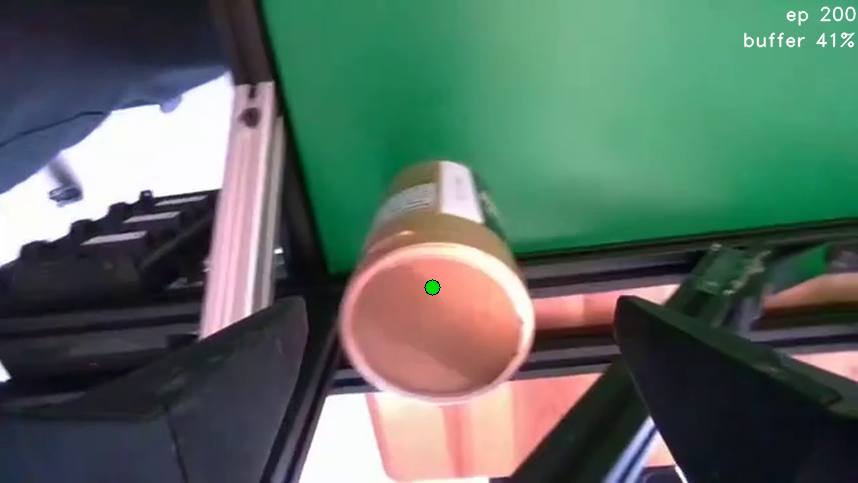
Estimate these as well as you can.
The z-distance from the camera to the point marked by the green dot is 12.6 centimeters.
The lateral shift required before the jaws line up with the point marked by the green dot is 0.9 centimeters to the left.
